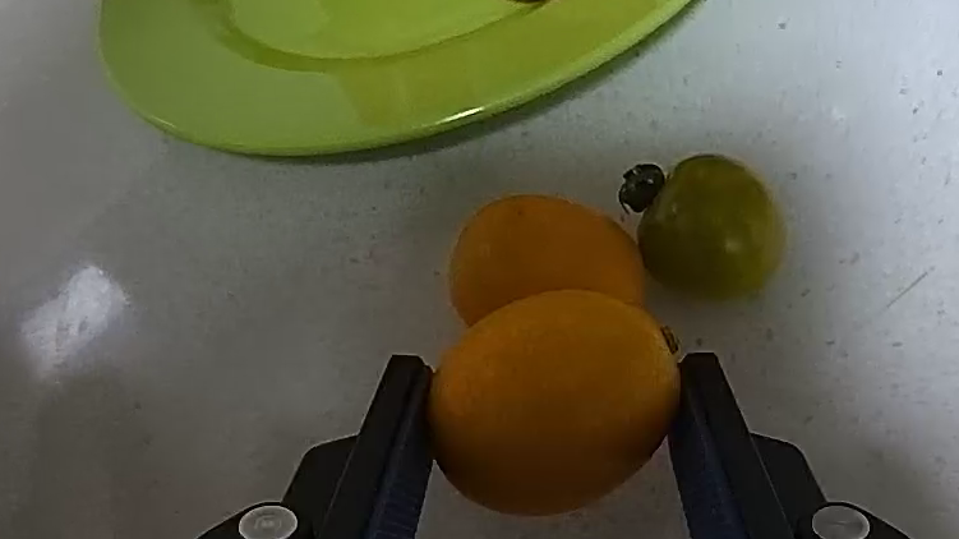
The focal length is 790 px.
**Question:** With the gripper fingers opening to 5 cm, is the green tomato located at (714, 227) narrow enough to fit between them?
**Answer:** yes

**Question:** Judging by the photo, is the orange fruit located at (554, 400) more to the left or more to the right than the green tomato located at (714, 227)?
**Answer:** left

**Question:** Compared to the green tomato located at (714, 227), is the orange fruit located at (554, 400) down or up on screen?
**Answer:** down

